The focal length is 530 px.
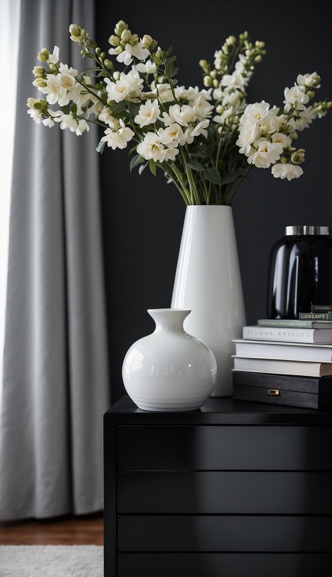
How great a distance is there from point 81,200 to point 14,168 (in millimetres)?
284

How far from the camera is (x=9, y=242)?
2039mm

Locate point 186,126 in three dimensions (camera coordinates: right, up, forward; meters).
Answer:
(0.05, 0.39, 1.26)

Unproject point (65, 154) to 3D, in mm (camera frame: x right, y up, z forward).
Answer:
(-392, 522, 2061)

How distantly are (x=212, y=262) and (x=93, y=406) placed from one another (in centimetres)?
94

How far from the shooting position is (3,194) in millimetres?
2123

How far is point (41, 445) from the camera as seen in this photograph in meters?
2.01

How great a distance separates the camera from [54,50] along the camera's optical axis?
47.2 inches

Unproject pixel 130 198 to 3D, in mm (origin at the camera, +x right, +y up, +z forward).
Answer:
(-148, 372, 2188)

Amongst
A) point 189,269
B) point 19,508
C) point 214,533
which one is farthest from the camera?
point 19,508

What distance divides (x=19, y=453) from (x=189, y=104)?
1.44m

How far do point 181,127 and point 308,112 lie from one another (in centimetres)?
41

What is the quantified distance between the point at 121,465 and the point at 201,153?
799 millimetres

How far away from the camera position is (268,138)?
126 cm

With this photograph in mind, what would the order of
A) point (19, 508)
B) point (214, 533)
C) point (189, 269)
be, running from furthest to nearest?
1. point (19, 508)
2. point (189, 269)
3. point (214, 533)

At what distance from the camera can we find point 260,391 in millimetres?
1290

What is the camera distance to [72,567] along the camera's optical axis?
1688 millimetres

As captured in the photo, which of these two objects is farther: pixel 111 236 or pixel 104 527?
pixel 111 236

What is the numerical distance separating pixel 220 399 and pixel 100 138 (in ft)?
4.16

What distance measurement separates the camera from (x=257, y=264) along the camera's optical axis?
7.07ft

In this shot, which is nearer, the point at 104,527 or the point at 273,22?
the point at 104,527

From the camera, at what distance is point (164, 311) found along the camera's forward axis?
1220 mm
